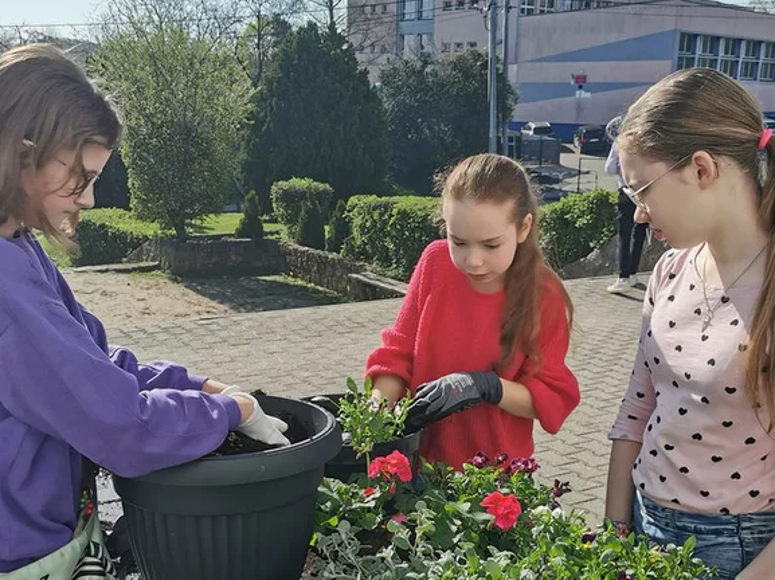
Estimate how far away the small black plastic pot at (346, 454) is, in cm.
203.1
